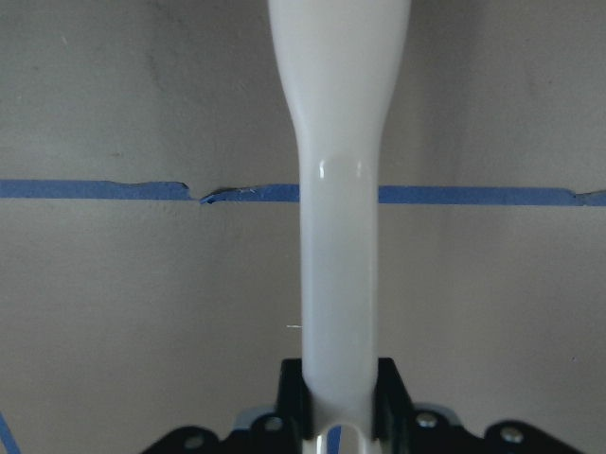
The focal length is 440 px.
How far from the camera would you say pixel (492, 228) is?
22.9 cm
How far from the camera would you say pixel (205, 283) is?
24.6 cm
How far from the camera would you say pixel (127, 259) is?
23.7 cm
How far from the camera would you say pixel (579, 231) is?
23.1 cm
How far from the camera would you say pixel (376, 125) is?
13.7 cm
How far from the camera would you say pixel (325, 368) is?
13.9 cm
